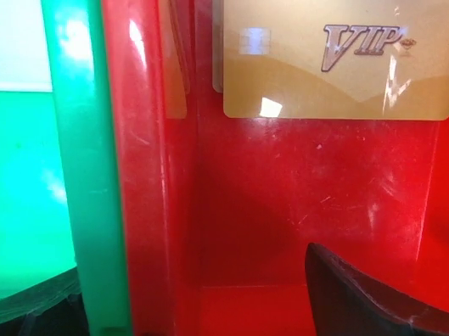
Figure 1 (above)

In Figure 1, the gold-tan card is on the right.
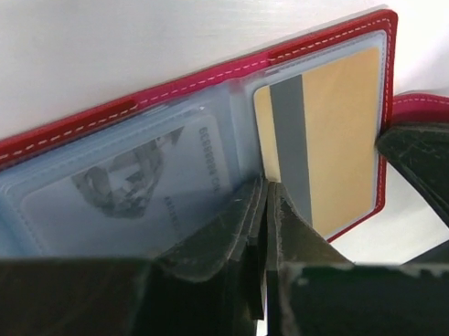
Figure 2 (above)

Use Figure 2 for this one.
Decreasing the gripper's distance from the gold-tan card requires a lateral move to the right.
